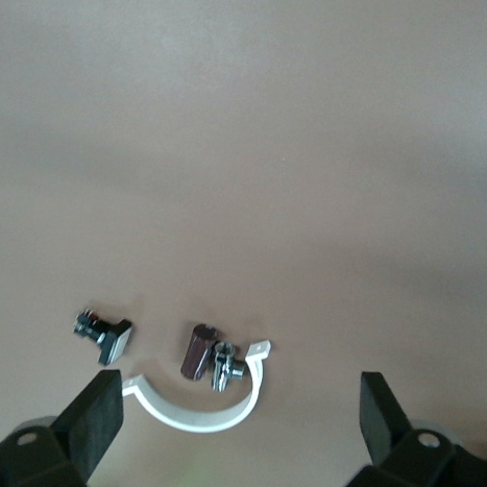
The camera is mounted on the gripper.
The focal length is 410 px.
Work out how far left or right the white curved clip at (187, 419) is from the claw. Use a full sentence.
The lateral move that lines the hand up with the white curved clip at (187, 419) is 9.0 centimetres left.
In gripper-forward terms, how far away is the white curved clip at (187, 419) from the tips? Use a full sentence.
To be level with the white curved clip at (187, 419), the gripper must still advance 32.9 centimetres.
